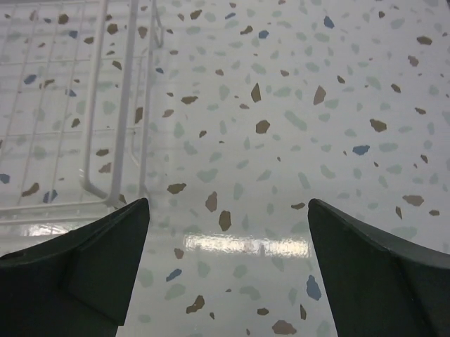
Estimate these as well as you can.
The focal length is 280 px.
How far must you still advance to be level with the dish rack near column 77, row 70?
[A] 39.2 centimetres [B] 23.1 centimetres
[B]
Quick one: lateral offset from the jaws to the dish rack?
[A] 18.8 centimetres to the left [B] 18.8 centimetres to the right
[A]
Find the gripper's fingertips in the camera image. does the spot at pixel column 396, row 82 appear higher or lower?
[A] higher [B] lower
[A]
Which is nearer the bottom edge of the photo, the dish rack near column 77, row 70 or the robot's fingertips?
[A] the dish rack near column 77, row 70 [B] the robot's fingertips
[B]
